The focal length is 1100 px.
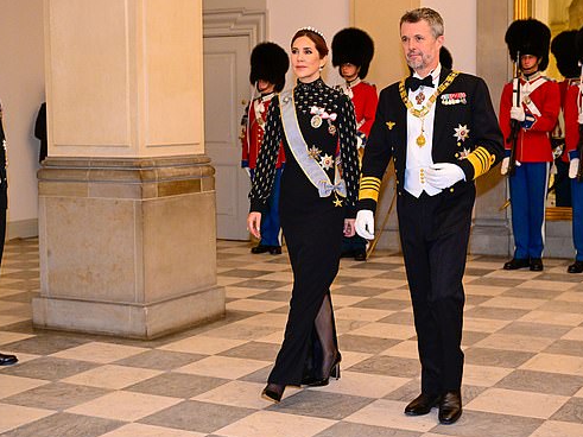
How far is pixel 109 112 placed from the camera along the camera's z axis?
20.2 feet

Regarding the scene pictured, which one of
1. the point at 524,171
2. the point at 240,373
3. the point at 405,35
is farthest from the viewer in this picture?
the point at 524,171

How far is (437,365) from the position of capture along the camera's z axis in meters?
4.51

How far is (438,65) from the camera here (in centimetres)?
444

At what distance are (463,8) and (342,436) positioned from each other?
6214 mm

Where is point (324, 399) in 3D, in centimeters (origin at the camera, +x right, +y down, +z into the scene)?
(15, 79, 481)

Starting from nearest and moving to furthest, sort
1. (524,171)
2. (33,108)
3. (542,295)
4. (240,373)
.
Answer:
(240,373) < (542,295) < (524,171) < (33,108)

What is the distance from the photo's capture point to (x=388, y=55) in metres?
9.96

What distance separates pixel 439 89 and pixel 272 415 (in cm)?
150

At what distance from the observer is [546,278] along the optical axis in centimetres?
834

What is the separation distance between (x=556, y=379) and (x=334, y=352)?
3.47ft

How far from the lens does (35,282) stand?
27.5ft

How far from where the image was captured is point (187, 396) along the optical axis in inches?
192

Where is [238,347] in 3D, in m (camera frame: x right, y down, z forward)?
(-0.29, 0.69, 5.90)

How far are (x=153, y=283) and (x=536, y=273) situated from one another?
3.65 m

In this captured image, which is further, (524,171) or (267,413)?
(524,171)

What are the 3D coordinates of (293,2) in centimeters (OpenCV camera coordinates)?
(2, -207, 1054)

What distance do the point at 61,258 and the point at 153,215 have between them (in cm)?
65

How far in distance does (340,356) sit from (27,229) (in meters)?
7.15

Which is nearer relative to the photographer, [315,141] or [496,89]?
[315,141]

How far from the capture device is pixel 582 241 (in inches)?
343

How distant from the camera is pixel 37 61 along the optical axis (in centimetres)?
1164

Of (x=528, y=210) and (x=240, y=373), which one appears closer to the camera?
(x=240, y=373)
